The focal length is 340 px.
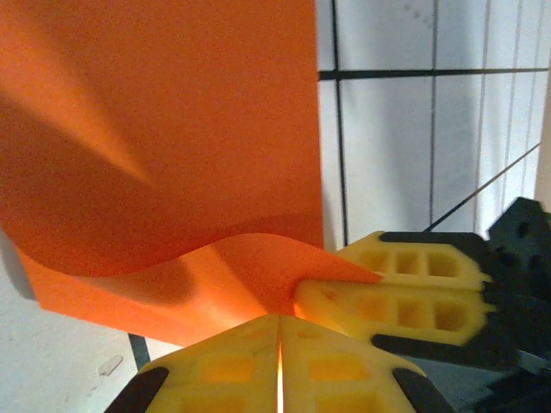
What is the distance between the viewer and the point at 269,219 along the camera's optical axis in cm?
12.3

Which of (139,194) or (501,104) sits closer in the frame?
(139,194)

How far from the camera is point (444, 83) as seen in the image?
0.218m

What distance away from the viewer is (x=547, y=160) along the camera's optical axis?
528mm

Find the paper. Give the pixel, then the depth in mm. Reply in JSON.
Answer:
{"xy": [172, 129], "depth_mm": 92}

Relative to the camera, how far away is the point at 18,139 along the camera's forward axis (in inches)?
2.72

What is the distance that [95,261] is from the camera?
0.271 ft

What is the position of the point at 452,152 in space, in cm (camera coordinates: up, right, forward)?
(4.0, 12.8, 24.3)

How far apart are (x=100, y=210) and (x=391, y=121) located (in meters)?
0.146

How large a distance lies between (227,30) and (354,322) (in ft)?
0.325

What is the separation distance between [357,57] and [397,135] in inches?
2.07

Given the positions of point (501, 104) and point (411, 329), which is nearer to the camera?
point (411, 329)

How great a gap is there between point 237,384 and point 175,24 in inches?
3.41

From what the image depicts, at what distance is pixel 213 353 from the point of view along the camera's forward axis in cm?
7.1

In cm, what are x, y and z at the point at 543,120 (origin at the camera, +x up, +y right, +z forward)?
(12.8, 39.3, 49.1)

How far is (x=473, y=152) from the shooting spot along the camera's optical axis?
278 millimetres

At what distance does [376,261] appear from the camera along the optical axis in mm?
134

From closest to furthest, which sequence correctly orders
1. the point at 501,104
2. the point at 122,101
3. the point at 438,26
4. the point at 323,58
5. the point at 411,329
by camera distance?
the point at 122,101 → the point at 411,329 → the point at 323,58 → the point at 438,26 → the point at 501,104
